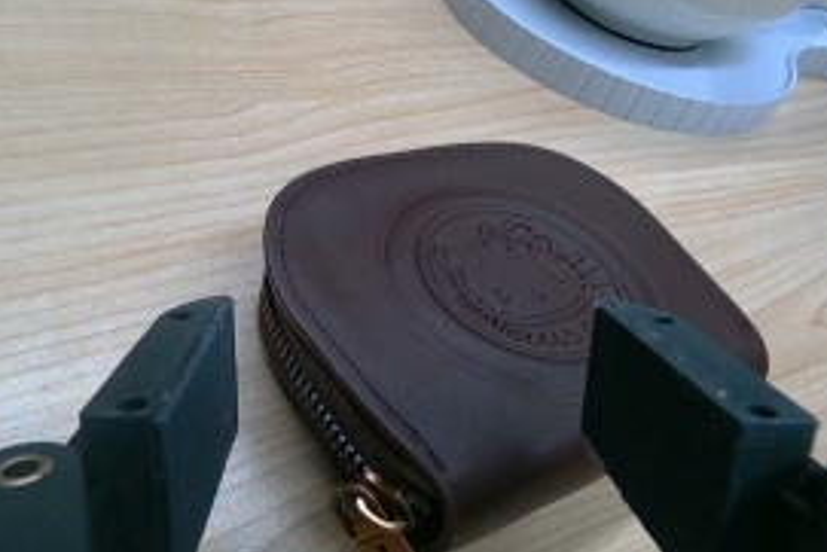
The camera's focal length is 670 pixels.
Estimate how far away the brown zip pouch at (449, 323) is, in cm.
13.9
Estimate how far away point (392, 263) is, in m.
0.137
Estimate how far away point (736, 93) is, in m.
0.268
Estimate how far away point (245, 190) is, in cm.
18.2
